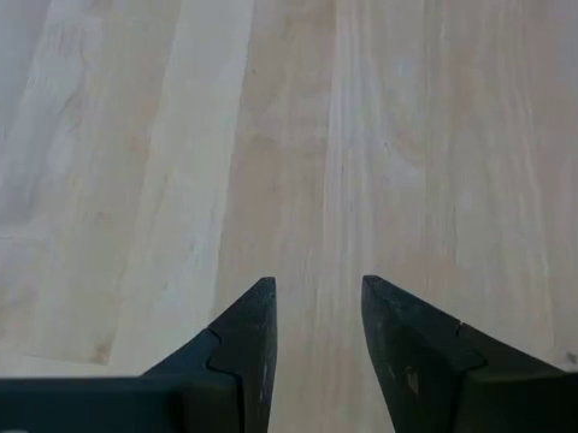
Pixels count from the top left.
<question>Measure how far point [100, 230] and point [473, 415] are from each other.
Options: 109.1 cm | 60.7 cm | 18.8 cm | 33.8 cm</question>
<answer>18.8 cm</answer>
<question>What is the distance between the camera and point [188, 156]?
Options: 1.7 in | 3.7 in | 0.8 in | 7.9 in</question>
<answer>7.9 in</answer>
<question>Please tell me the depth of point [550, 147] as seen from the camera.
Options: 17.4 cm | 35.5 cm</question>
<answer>17.4 cm</answer>
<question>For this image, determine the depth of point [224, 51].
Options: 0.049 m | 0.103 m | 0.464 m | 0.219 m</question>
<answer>0.219 m</answer>
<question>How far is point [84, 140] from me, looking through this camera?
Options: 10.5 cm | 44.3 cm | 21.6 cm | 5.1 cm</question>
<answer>21.6 cm</answer>
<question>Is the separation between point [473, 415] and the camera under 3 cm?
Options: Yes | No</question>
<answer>No</answer>
